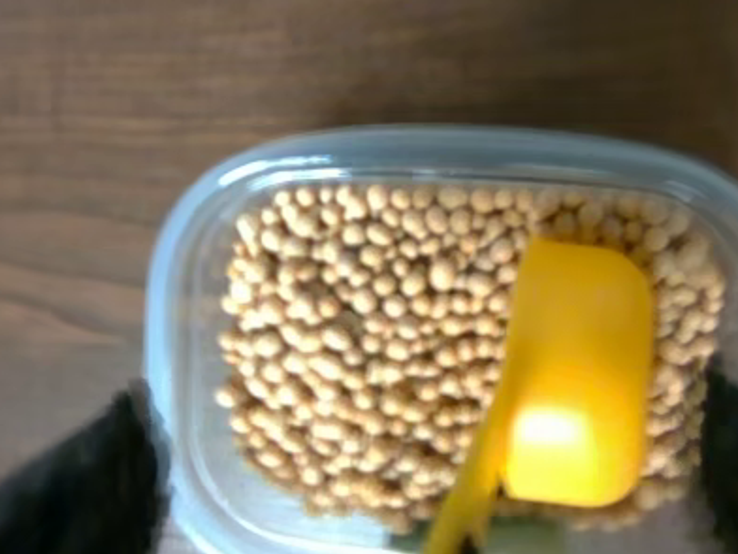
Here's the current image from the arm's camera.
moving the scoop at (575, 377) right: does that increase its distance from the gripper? yes
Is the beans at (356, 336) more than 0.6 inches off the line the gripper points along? yes
